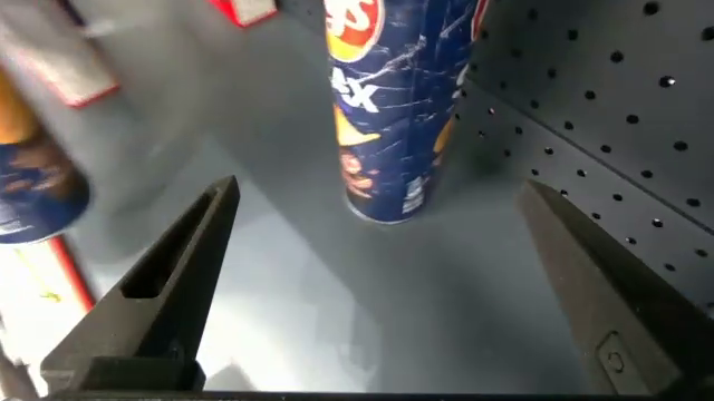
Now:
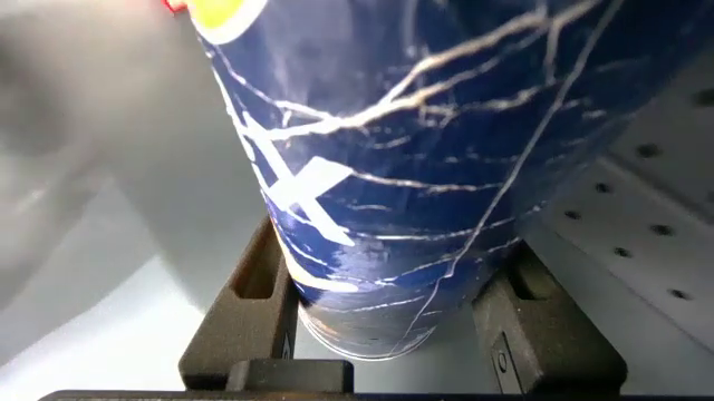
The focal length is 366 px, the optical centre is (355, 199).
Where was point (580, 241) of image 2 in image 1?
[513, 171]
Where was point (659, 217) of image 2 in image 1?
[547, 144]
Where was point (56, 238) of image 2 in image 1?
[173, 172]
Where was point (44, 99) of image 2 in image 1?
[149, 85]
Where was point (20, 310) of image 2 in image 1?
[157, 212]
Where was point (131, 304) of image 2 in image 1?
hidden
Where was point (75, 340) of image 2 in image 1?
hidden
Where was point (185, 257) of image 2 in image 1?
[261, 182]
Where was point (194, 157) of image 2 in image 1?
[261, 123]
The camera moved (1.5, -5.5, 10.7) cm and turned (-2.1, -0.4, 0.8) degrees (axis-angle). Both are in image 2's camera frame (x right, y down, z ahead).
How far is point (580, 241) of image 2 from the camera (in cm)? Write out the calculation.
Same point in image 1: (513, 171)
Lens distortion: small
With the camera's turn undone = (513, 171) rotated by (2.1, 0.4, -0.8) degrees = (516, 155)
Disparity in y = 155 - 241 = -86 px
Pixels from centre = 155 - 199 = -44 px
Depth = (focal length * move down - pixels from centre * move ahead) / disparity = (366 * (-5.5) - (-44) * 10.7) / (-86) = (-2013 - (-470.8)) / (-86) = -1542.2 / (-86) = 17.9 cm
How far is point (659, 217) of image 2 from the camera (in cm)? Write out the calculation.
Same point in image 1: (547, 144)
Lens distortion: small
With the camera's turn undone = (547, 144) rotated by (2.1, 0.4, -0.8) degrees = (551, 127)
Disparity in x = 551 - 659 = -108 px
Pixels from centre = 551 - 355 = 196 px
Depth = (focal length * move right - pixels from centre * move ahead) / disparity = (366 * 1.5 - 196 * 10.7) / (-108) = (549 - 2097.2) / (-108) = -1548.2 / (-108) = 14.3 cm
